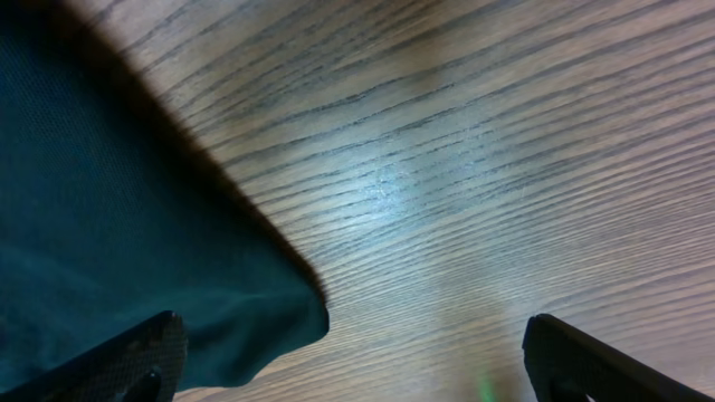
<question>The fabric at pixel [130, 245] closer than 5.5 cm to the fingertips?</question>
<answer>No.</answer>
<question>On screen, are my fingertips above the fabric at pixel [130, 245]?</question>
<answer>No.</answer>
